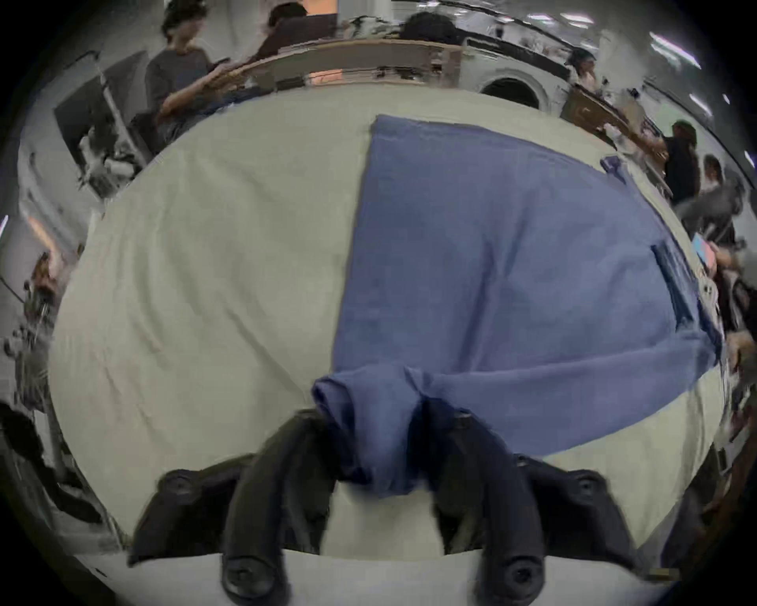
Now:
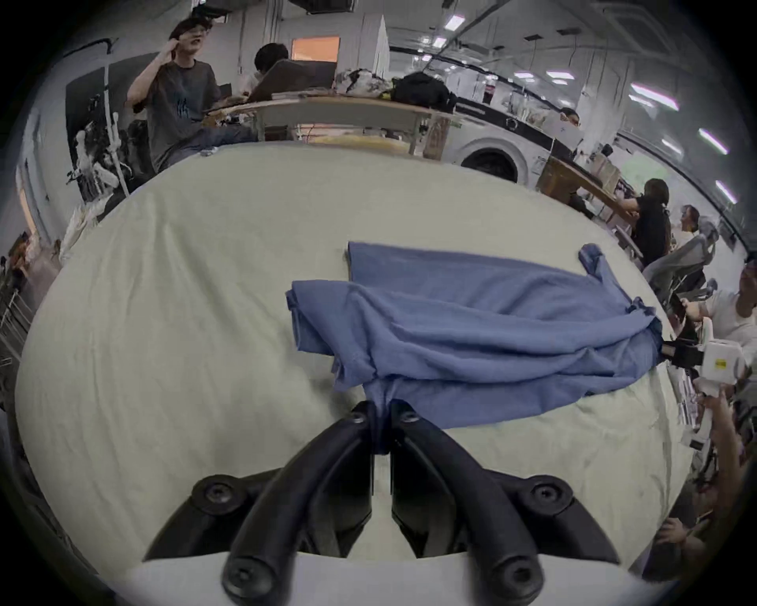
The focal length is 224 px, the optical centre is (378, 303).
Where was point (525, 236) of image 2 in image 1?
[545, 140]
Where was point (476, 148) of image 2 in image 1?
[492, 79]
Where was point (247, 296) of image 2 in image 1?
[278, 173]
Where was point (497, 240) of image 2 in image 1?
[515, 136]
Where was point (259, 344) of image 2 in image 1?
[289, 197]
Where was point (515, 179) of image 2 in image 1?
[536, 106]
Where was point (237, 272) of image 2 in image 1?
[268, 162]
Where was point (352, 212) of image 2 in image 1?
[371, 117]
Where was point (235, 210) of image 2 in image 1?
[261, 132]
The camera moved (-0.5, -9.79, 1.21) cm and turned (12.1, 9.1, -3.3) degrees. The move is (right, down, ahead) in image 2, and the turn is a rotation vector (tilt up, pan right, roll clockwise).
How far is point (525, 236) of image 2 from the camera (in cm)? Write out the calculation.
Match in image 1: (545, 140)
Lens distortion: too large to triangulate
Estimated depth ≈ 38.2 cm
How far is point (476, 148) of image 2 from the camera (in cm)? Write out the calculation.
Match in image 1: (492, 79)
Lens distortion: too large to triangulate
Estimated depth ≈ 87.1 cm
